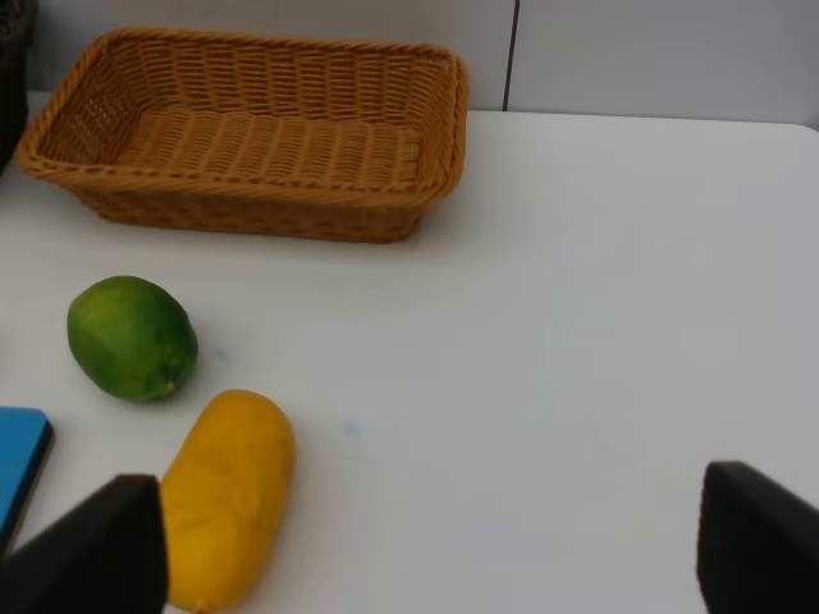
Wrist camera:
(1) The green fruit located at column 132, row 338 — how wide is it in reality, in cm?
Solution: 7.3 centimeters
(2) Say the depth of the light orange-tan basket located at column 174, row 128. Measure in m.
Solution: 0.649 meters
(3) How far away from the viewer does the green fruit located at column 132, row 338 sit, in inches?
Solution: 16.7 inches
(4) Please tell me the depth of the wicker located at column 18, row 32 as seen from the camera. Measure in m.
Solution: 0.577 meters
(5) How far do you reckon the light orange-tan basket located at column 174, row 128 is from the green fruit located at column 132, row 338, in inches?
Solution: 11.1 inches
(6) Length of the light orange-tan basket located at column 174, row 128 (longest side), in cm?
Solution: 29.4 centimeters
